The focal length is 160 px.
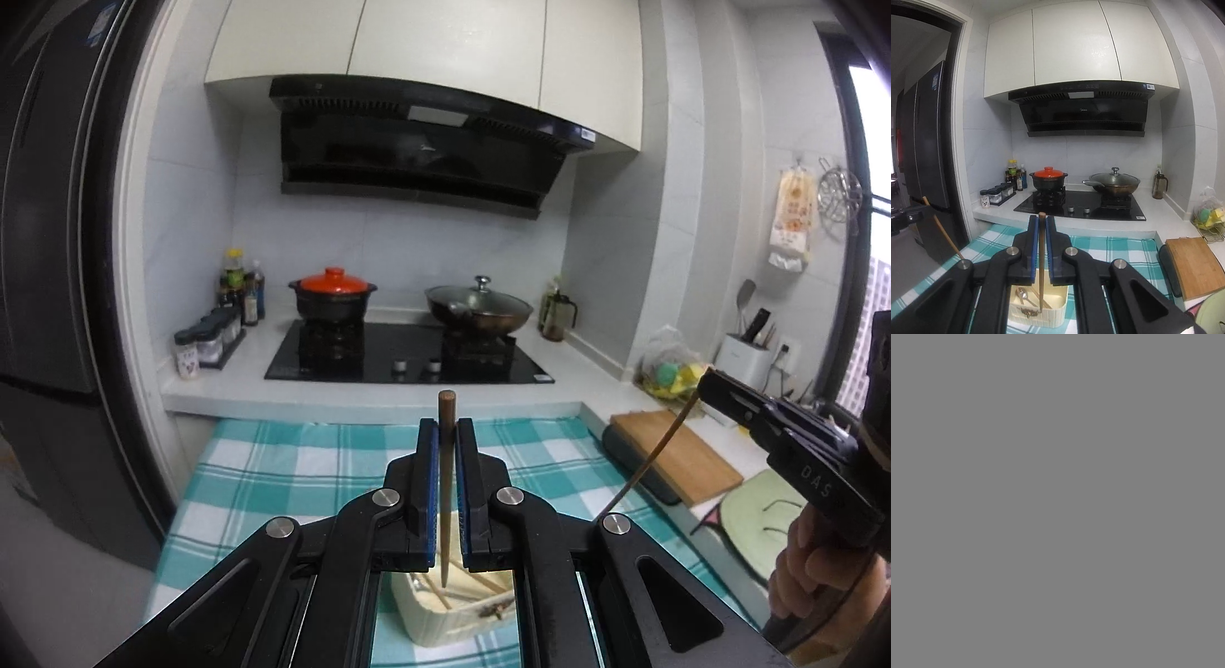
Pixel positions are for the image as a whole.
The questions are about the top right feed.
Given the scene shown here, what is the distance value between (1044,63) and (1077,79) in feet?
0.75

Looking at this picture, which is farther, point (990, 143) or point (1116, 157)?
point (1116, 157)

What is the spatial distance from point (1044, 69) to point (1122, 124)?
24.46 inches

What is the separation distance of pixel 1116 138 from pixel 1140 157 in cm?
23.7

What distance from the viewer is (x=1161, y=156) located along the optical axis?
1049 mm

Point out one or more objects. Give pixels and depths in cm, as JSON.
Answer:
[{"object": "white bench", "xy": [997, 209], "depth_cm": 87.1}, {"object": "black range hood", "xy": [1085, 113], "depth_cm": 99.4}]

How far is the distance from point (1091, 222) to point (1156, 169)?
0.75 metres

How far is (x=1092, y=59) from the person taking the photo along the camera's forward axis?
725mm

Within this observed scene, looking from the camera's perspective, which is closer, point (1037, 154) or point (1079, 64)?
point (1079, 64)

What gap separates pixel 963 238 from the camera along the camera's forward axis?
816 mm

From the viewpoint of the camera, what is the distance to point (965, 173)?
78.0 cm

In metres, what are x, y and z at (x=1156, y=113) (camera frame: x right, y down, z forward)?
(0.780, -0.428, 1.012)

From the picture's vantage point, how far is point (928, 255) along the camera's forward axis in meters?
1.15

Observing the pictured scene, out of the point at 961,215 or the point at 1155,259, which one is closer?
the point at 1155,259

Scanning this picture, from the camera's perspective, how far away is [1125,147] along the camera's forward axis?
1.12 m

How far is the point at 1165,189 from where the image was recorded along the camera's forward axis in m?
0.93

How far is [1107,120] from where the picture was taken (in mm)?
988

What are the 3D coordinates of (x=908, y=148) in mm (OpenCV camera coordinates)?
(-1307, -200, 914)
